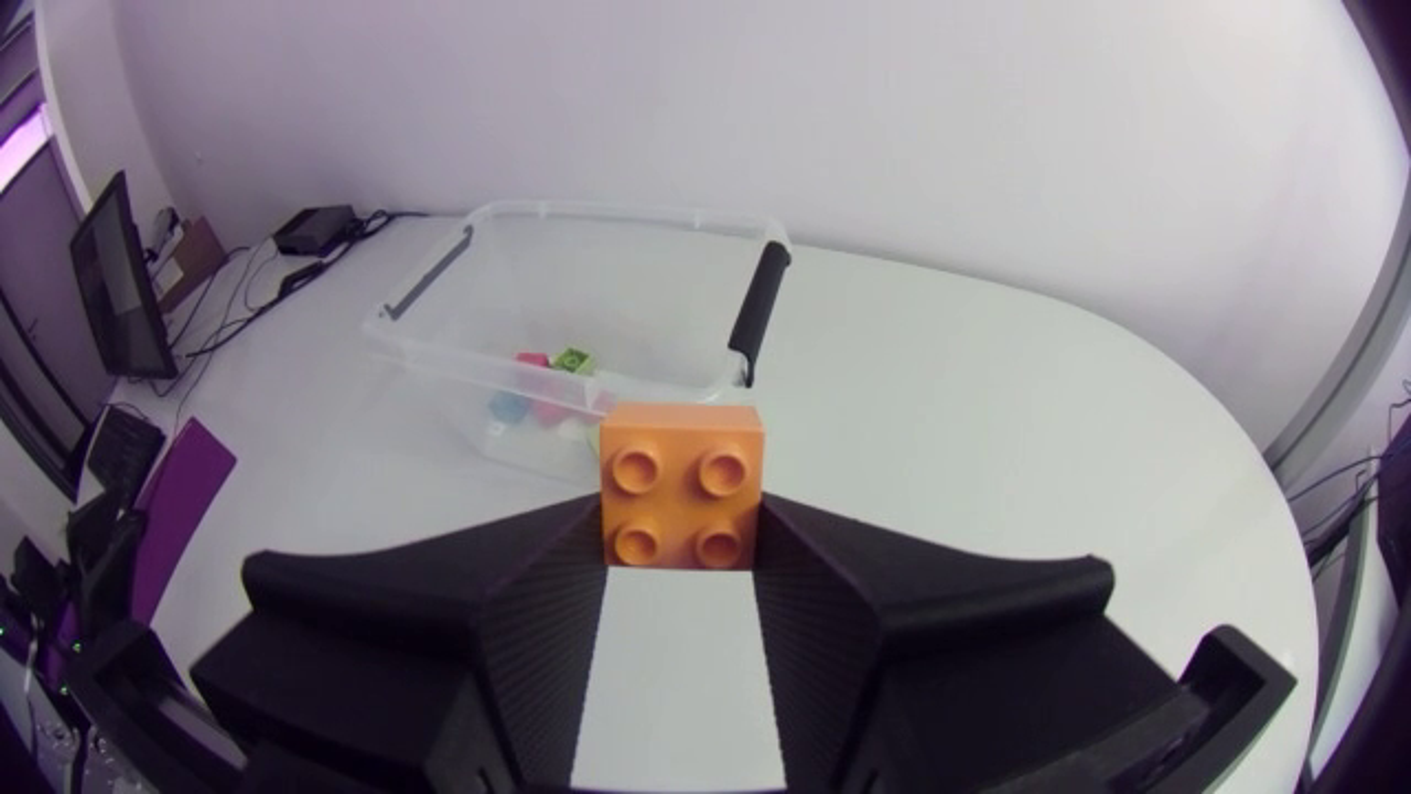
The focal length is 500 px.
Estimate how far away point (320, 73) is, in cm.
61.2
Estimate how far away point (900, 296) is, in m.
0.55
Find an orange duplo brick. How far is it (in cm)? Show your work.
Location: (686, 484)
Opposite edges: (601, 484), (762, 489)
Size in pixels = sqrt((762 - 601)^2 + (489 - 484)^2) = 161 px
True size: about 3.1 cm
Depth = focal length * true size / size in pixels = 500 * 3.1 / 161 = 9.6 cm
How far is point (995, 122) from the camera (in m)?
0.42
